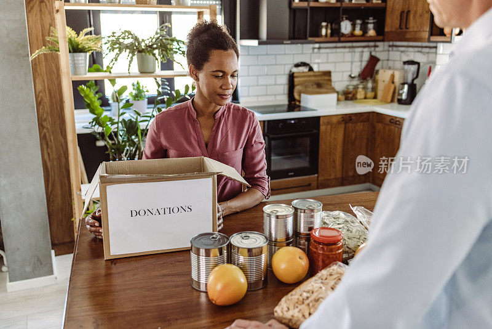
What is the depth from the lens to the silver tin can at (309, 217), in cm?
131.8
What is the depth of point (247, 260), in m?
1.149
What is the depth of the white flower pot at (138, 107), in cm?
361.1
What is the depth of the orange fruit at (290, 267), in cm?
118.5
